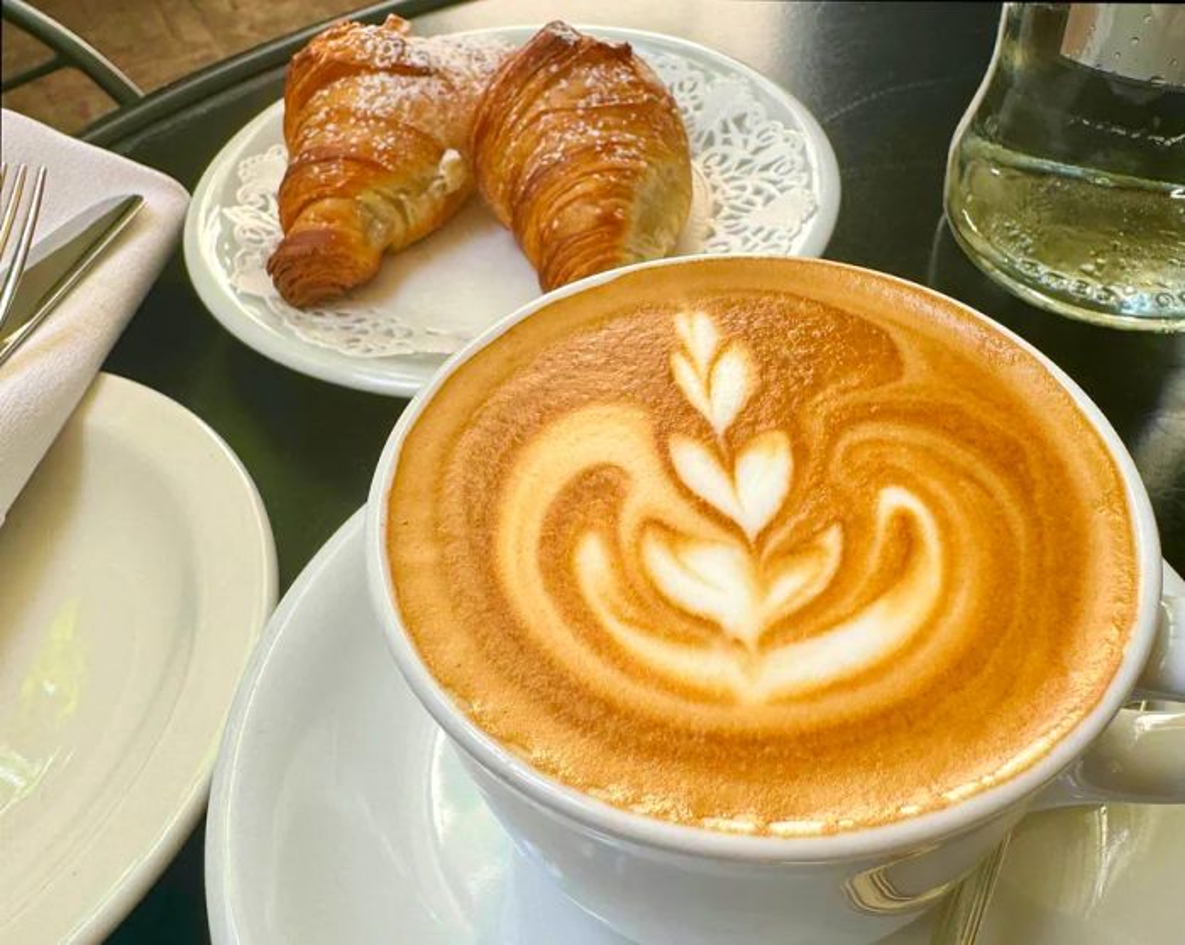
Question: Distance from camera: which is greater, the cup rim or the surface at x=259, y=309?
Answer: surface at x=259, y=309

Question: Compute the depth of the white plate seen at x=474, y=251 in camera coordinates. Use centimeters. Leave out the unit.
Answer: 44

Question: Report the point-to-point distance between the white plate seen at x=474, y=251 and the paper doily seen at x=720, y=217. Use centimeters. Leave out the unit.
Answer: 6

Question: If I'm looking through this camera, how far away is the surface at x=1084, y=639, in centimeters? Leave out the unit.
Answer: 25

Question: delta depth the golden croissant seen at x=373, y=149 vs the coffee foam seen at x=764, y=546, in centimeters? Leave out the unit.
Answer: 17

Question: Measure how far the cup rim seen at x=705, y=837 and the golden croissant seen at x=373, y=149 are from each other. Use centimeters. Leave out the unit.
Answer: 25

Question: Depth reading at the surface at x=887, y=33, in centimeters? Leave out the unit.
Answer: 47

